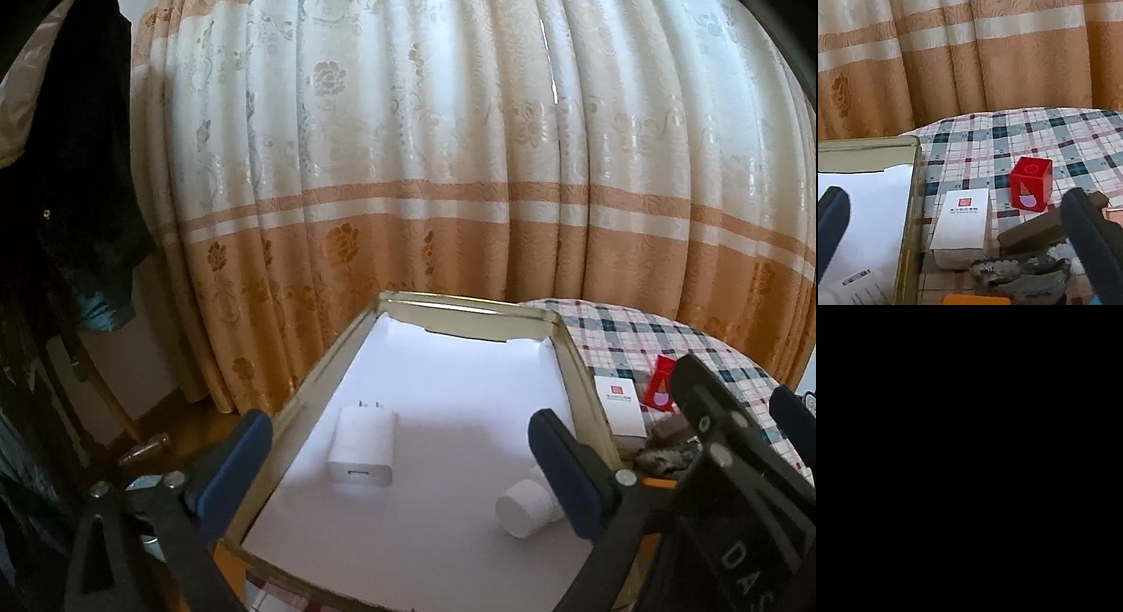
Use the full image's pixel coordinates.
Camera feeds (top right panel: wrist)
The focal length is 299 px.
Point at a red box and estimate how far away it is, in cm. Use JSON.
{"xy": [1031, 184], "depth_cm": 24.6}
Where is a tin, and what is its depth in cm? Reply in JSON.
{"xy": [849, 151], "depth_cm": 34.9}
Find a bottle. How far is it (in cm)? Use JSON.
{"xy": [863, 301], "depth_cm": 14.3}
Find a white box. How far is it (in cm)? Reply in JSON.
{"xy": [963, 226], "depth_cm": 22.4}
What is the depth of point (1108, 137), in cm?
34.1
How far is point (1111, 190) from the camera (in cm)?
25.7
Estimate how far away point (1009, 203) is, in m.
0.28
